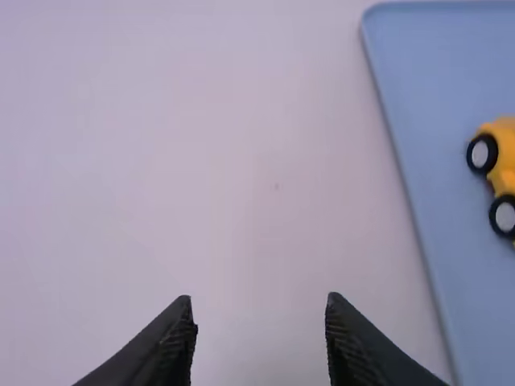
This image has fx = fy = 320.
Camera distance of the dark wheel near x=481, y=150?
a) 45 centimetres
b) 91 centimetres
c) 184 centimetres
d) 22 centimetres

d) 22 centimetres

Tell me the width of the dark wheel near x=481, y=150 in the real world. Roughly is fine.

2 centimetres

